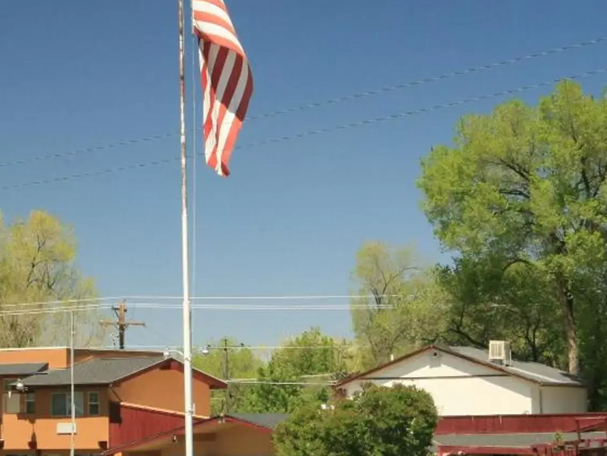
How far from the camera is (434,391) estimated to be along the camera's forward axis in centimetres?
7099

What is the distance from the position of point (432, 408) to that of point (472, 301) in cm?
4494

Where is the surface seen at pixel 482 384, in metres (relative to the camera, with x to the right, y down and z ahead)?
(8.49, 7.50, 70.66)

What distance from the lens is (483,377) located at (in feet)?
232

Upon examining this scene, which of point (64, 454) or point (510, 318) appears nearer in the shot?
point (64, 454)

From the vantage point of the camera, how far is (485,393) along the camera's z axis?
70.6 m

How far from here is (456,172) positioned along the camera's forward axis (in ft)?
250

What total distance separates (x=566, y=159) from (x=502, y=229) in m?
4.91

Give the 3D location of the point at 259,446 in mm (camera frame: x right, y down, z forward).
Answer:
(-2043, 9841, 65287)

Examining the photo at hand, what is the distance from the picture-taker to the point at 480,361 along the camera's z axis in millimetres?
70354

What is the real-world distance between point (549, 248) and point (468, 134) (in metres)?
7.36

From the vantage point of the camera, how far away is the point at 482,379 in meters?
70.7

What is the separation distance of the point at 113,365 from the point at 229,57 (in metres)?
37.2

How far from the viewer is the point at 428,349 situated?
7241cm

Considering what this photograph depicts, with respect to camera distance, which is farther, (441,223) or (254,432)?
(441,223)

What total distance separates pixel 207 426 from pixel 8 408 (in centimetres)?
1053

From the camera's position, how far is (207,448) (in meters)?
65.6

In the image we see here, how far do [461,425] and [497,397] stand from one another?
2.62 metres

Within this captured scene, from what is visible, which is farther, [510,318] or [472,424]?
[510,318]

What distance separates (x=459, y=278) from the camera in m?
78.6

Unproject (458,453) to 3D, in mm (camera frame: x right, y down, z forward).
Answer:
(6564, 9620, 62911)
